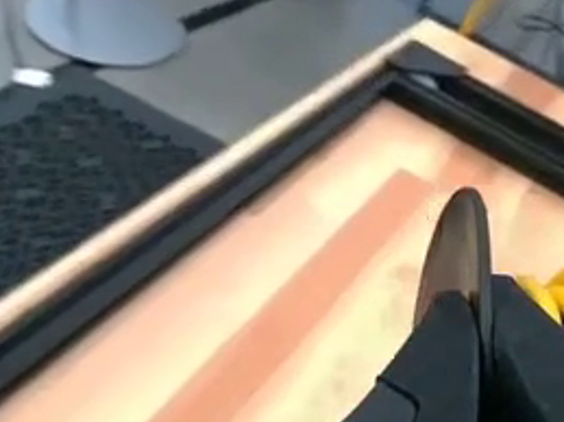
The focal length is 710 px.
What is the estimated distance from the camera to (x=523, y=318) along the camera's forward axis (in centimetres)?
8.7

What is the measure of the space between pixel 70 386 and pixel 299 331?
0.375ft

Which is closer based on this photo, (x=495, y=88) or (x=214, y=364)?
(x=214, y=364)

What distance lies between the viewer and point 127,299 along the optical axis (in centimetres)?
37.7

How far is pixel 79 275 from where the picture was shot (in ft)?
1.19

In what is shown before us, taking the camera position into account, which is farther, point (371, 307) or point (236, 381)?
point (371, 307)

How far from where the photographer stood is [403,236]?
18.08 inches

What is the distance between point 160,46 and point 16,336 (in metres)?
1.67

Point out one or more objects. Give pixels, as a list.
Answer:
- spool (456,238)

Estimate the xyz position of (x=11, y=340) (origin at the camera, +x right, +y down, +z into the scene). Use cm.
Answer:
(-11.4, 5.6, 32.8)

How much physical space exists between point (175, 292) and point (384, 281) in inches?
4.81

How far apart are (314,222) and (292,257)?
37mm

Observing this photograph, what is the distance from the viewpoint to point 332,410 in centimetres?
35.1

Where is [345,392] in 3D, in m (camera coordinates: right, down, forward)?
(0.033, 0.093, 0.360)

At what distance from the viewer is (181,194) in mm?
425

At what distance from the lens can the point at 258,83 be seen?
1956 mm

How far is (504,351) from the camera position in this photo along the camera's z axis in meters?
0.08
